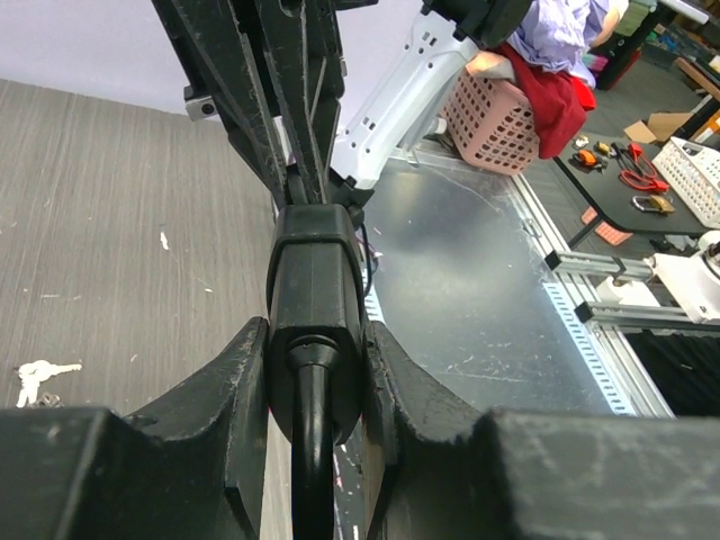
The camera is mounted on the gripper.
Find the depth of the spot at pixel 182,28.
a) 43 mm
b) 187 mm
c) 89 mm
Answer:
b)
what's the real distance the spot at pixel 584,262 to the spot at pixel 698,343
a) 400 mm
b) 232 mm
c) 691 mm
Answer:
a)
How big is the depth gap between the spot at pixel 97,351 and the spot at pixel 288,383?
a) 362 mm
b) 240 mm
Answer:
a)
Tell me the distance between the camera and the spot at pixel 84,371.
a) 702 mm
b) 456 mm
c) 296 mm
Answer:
b)
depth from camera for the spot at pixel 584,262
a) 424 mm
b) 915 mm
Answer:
b)
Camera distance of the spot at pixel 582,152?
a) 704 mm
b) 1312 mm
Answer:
b)
